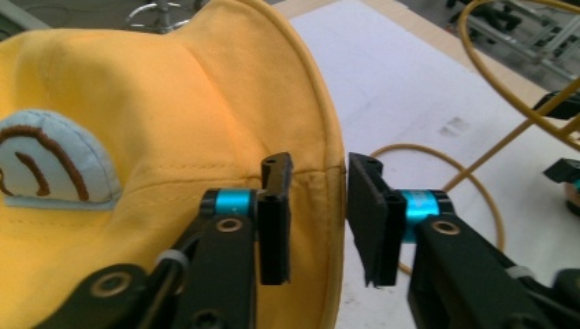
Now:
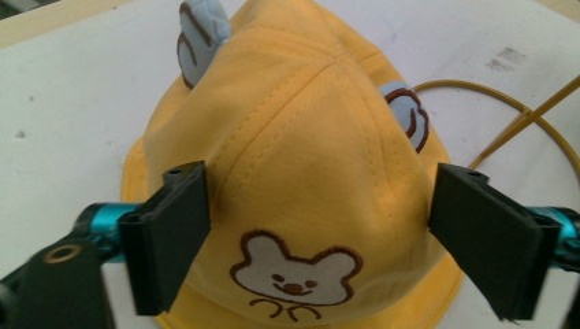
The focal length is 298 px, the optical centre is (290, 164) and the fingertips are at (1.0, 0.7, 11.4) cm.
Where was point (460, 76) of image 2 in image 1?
[417, 140]
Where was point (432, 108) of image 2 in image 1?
[393, 166]
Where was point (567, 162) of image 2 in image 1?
[490, 213]
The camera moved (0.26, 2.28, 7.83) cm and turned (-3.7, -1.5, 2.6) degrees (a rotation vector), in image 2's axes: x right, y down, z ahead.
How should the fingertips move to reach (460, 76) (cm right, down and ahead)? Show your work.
Match in image 1: (417, 140)
Lens distortion: small
With the camera's turn undone = (417, 140) rotated by (3.7, 1.5, -2.6) degrees = (426, 114)
Disparity in y = 114 − 76 = 38 px
Pixels from centre = 114 − 164 = -50 px
Depth = (focal length × move down − pixels from centre × move ahead) ÷ disparity = (298 × 2.28 − (-50) × 7.83) ÷ 38 = (679.44 − (-391.5)) ÷ 38 = 1070.94 ÷ 38 = 28.2 cm
Right of the camera ≈ 16.3 cm
Down from the camera ≈ -8.4 cm
Offset = (right, down, depth) − fingertips = (16.3, -8.4, 28.2) − (1.0, 0.7, 11.4) = (15.3, -9.1, 16.8) cm
Is that point where the fingertips would close? no
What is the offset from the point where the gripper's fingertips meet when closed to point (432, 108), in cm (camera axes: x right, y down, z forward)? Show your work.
Match in image 1: (393, 166)
Lens distortion: small
With the camera's turn undone = (393, 166) rotated by (3.7, 1.5, -2.6) degrees = (402, 142)
Disparity in y = 142 − 108 = 34 px
Pixels from centre = 142 − 164 = -22 px
Depth = (focal length × move down − pixels from centre × move ahead) ÷ disparity = (298 × 2.28 − (-22) × 7.83) ÷ 34 = (679.44 − (-172.26)) ÷ 34 = 851.7 ÷ 34 = 25.1 cm
Right of the camera ≈ 12.1 cm
Down from the camera ≈ -4.7 cm
Offset = (right, down, depth) − fingertips = (12.1, -4.7, 25.1) − (1.0, 0.7, 11.4) = (11.1, -5.4, 13.7) cm
Is that point where the fingertips would close? no
